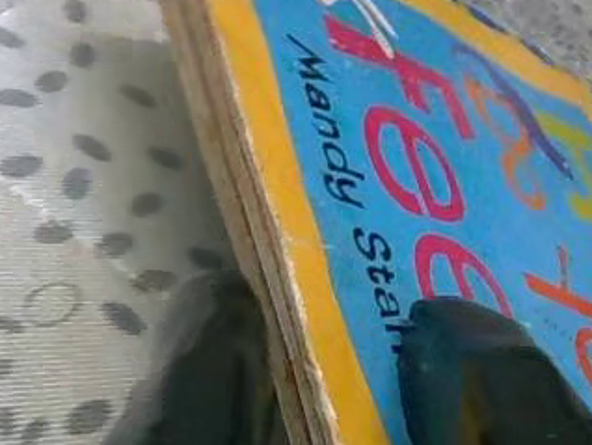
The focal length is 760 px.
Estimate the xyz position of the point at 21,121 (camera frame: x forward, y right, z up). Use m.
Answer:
(0.151, -0.054, 0.020)

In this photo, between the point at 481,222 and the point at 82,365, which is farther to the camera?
the point at 481,222

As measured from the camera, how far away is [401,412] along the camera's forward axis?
95 millimetres

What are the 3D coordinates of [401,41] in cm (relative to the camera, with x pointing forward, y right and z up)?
(16.9, 2.3, 3.9)

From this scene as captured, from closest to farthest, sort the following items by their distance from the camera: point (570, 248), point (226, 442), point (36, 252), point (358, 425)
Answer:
point (226, 442) < point (358, 425) < point (36, 252) < point (570, 248)

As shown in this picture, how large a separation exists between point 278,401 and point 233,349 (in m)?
0.018

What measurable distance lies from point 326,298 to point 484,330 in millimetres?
21

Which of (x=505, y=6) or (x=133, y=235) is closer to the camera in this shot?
(x=133, y=235)

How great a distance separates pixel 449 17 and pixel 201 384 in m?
0.156

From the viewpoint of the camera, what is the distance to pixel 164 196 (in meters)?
0.156

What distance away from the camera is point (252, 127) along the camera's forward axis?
0.364 feet

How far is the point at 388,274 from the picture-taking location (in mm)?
114

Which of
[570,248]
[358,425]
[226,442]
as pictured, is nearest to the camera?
[226,442]

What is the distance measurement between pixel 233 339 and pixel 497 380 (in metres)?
0.028

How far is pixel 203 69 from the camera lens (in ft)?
0.391

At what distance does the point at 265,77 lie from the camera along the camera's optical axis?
0.395 ft

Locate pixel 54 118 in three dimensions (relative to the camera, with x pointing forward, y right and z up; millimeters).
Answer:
(155, -49, 21)

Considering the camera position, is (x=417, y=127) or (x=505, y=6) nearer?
(x=417, y=127)

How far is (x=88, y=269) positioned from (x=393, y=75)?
72 mm

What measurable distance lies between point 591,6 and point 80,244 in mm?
250

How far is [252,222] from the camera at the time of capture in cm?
10.6

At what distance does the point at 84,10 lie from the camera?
177 millimetres

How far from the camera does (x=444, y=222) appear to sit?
0.450 ft
